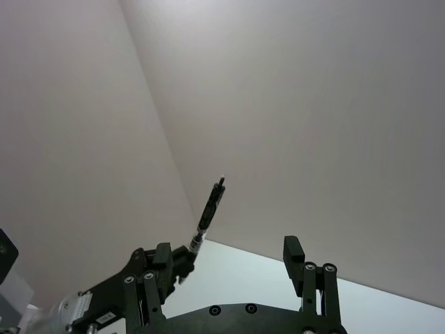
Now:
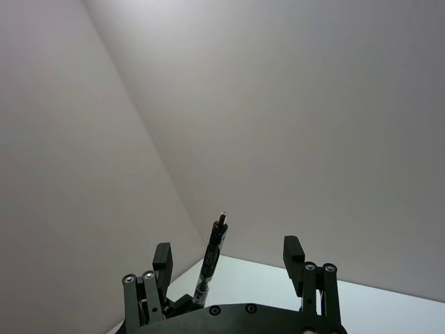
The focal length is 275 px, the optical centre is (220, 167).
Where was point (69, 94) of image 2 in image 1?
[91, 70]
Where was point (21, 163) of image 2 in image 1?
[39, 128]
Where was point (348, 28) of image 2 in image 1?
[353, 41]
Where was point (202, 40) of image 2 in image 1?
[222, 35]
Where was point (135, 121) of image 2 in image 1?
[148, 104]
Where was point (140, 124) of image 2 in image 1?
[153, 107]
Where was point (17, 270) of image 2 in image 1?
[24, 226]
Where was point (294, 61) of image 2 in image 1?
[303, 65]
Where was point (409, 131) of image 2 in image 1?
[395, 140]
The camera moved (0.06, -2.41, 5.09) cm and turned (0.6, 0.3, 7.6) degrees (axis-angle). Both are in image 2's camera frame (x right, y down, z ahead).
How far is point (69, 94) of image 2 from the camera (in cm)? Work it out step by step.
In image 1: (91, 70)
Lens distortion: small
Corrected for the turn = (91, 70) rotated by (-0.6, -0.3, -7.6) degrees = (78, 91)
Parallax in x = 78 - 69 = 9 px, too small to triangulate
Estimated depth: about 88.1 cm
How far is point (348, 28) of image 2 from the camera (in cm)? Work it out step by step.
In image 1: (353, 41)
Lens distortion: small
Corrected for the turn = (353, 41) rotated by (-0.6, -0.3, -7.6) degrees = (333, 29)
Parallax in x = 333 - 348 = -15 px
Pixels from centre = 333 - 220 = 113 px
Depth = (focal length * move right - pixels from centre * move ahead) / parallax = (275 * 0.06 - 113 * 5.09) / (-15) = (16.5 - 575.17) / (-15) = -558.67 / (-15) = 37.2 cm
